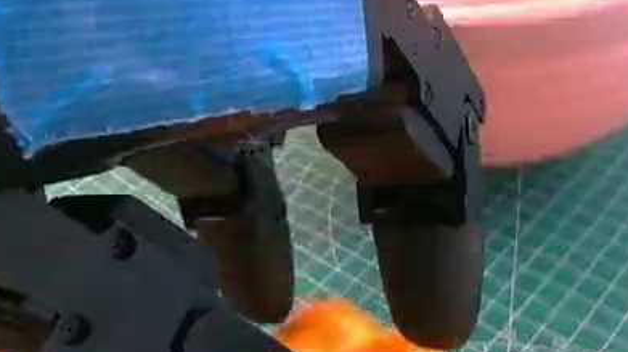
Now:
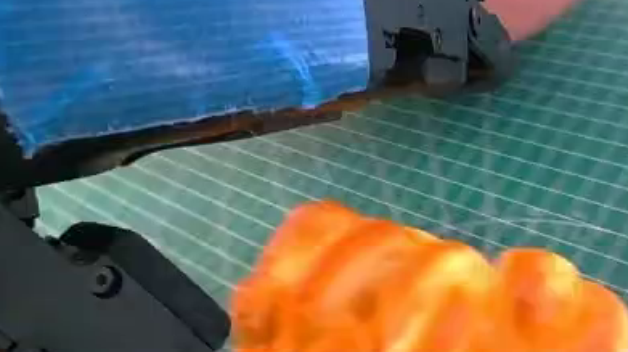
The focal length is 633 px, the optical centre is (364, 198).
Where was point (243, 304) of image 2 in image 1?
out of view
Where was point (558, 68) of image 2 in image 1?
[599, 189]
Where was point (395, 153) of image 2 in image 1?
hidden
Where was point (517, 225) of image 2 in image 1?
out of view
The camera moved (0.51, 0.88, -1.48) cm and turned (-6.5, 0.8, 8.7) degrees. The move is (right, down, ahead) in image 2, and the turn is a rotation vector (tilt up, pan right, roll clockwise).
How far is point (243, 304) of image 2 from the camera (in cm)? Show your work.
Same point in image 1: out of view, so can't triangulate
Depth by eye ≈ 18.2 cm
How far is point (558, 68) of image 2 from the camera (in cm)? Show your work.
Same point in image 1: (599, 189)
Lens distortion: small
Without the rotation = (599, 189) rotated by (6.5, -0.8, -8.7) degrees = (582, 82)
Shift in x = 582 − 558 = 24 px
Pixels from centre = 582 − 364 = 218 px
Depth = (focal length × move right − pixels from centre × move ahead) / shift = (633 × 0.51 − 218 × (-1.48)) / 24 = (322.83 − (-322.64)) / 24 = 645.47 / 24 = 26.9 cm
